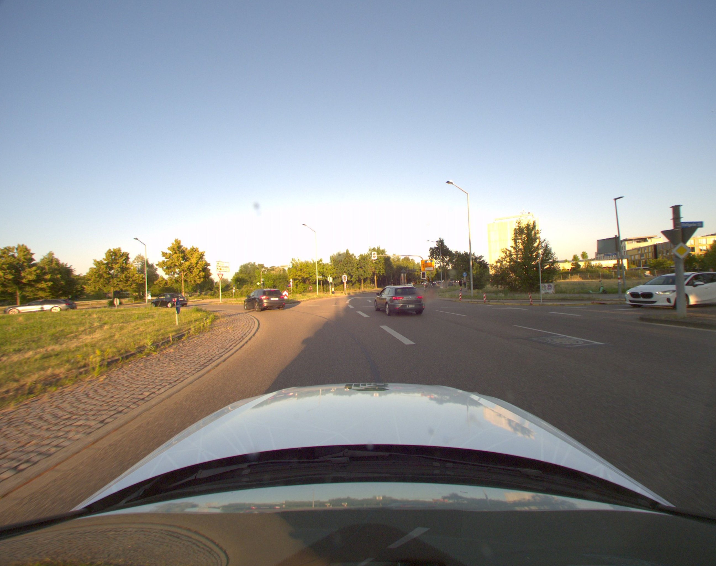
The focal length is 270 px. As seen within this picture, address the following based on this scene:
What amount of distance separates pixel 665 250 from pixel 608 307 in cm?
502

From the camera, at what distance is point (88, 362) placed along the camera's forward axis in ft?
15.9

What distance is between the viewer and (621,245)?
23.3 meters

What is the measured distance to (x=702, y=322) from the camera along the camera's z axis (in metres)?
7.69

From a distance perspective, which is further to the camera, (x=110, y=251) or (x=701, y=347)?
(x=110, y=251)

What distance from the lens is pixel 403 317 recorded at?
38.9ft

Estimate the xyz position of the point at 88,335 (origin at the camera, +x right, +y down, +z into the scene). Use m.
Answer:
(-7.78, 1.52, 7.59)

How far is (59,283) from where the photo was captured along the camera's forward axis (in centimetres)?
4154

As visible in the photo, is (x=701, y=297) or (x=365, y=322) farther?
(x=701, y=297)

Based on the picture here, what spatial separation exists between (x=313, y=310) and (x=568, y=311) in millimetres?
13220

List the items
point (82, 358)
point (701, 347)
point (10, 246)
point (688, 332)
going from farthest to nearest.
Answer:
point (10, 246)
point (688, 332)
point (701, 347)
point (82, 358)

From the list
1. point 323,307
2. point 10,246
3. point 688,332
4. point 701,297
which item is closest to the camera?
point 688,332

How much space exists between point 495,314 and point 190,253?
159 feet

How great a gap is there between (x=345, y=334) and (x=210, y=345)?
3.54m

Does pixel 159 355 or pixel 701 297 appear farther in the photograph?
pixel 701 297

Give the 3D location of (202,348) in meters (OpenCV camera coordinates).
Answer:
(-3.84, 1.57, 6.39)

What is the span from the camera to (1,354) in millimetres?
5441

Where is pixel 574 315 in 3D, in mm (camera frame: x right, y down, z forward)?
(8527, 1356, 10775)

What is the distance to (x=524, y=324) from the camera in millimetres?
8913

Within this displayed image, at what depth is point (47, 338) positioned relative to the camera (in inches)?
281

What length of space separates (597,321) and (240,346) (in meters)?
11.3

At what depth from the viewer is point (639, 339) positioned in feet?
20.8

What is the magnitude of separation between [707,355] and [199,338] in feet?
37.2
